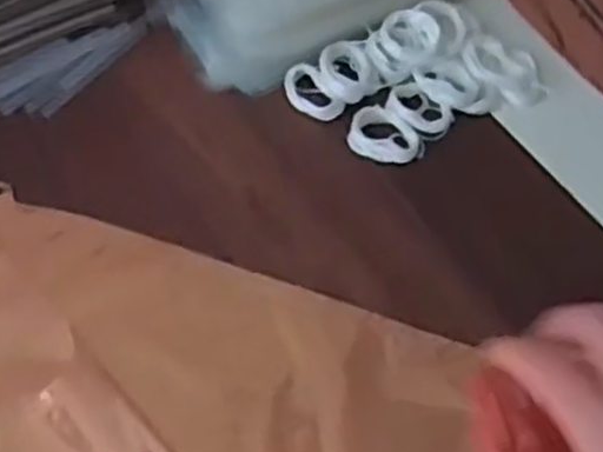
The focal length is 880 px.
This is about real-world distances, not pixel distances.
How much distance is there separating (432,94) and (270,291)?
0.144 metres

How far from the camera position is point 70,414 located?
371 millimetres

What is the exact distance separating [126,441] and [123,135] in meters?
0.165

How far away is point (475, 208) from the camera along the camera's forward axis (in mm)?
431

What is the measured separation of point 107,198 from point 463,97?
0.193 m

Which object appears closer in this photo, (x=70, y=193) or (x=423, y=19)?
(x=70, y=193)

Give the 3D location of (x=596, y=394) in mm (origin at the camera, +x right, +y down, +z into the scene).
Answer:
(104, 59, 319)

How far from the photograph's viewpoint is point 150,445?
36.7 cm

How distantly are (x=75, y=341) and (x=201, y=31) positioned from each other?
0.186 meters

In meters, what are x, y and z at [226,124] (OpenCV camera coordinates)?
(-0.040, -0.054, 0.464)

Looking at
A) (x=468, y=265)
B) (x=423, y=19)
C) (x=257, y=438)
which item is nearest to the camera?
(x=257, y=438)

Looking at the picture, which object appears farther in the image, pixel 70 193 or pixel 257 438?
pixel 70 193

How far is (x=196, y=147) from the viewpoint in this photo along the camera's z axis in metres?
0.456

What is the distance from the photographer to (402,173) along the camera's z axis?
0.444 m

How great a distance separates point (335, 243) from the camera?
0.424 metres

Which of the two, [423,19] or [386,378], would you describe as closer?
[386,378]

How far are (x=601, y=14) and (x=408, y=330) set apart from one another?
242 mm

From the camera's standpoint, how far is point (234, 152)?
454 millimetres

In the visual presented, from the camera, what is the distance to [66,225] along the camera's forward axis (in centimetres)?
42.5

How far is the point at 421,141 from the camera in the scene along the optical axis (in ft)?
1.488

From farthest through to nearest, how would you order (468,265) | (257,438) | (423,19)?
(423,19) > (468,265) > (257,438)

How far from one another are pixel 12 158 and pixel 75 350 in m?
0.118

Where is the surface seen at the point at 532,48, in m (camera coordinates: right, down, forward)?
(0.129, -0.099, 0.486)
